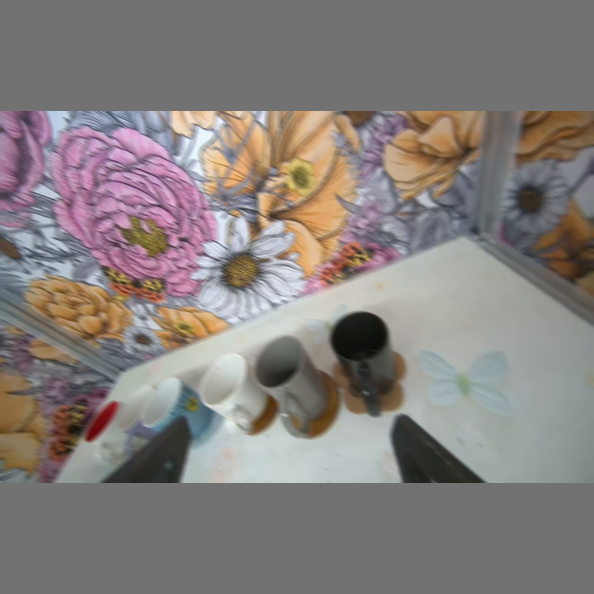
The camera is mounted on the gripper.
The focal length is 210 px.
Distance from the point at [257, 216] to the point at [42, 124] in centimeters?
Around 39.0 centimeters, point to point.
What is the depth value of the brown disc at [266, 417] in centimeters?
About 37.8 centimeters from the camera.
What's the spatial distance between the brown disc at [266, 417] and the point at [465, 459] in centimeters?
Approximately 28.4 centimeters.
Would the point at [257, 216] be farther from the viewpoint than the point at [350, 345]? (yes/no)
Yes.
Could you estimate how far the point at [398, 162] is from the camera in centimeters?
Roughly 41.3 centimeters.
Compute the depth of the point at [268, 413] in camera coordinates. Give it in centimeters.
I'd estimate 38.1 centimeters.
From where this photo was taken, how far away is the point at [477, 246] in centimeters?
It's 43.1 centimeters away.
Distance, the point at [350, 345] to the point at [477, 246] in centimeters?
Roughly 34.6 centimeters in a straight line.
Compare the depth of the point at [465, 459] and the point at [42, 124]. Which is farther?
My answer is the point at [42, 124].
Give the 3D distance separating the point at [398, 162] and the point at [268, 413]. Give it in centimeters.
51.9 centimeters
